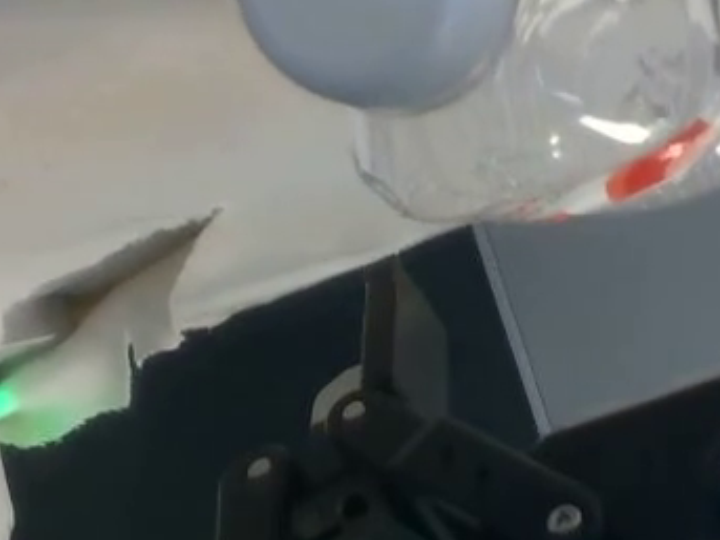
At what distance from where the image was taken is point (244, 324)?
115.7 centimetres

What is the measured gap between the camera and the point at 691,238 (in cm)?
145.9

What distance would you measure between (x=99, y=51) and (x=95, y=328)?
0.373 metres

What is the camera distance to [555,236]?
157.2 cm

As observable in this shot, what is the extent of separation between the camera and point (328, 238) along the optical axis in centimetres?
75.1

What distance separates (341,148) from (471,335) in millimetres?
1178

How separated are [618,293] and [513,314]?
15.1cm

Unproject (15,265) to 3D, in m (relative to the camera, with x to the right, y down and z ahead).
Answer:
(-0.127, -0.001, 0.492)

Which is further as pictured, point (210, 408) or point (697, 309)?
point (697, 309)

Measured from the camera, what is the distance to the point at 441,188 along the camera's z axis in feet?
0.681

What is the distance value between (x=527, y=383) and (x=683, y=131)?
1405 millimetres

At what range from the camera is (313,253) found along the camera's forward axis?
806 millimetres

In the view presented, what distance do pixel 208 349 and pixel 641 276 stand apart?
0.584 meters

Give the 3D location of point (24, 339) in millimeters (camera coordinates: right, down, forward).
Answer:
(-159, 34, 626)

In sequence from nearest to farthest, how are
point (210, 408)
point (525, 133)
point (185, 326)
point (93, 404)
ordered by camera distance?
point (525, 133) < point (93, 404) < point (185, 326) < point (210, 408)

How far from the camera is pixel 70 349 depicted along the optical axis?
2.106 ft

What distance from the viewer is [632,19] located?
7.73 inches

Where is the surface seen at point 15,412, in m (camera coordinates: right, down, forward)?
(-0.183, 0.077, 0.699)

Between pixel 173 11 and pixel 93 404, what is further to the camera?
pixel 93 404

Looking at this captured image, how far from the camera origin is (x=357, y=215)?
68.1 cm

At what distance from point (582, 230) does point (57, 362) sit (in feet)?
3.258

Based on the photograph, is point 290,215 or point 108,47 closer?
point 108,47

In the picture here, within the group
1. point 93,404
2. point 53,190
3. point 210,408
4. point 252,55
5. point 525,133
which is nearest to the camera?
point 525,133
